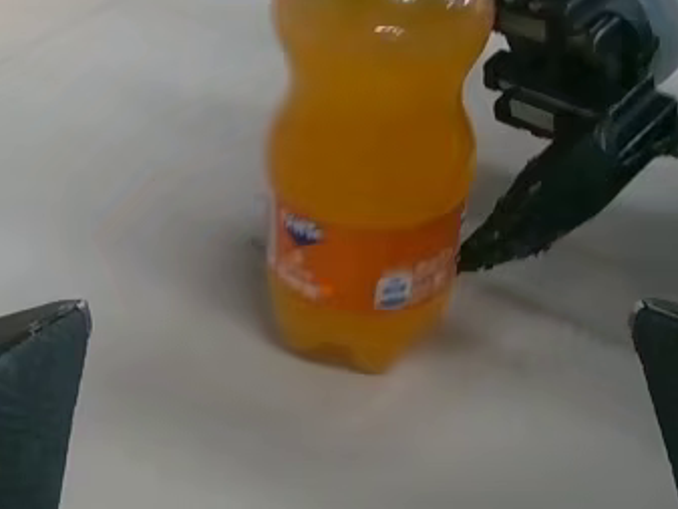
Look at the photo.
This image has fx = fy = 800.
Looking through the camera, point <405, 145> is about 7.9 in away.
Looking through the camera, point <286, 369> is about 9.7 in away.
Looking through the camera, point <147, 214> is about 11.9 in away.
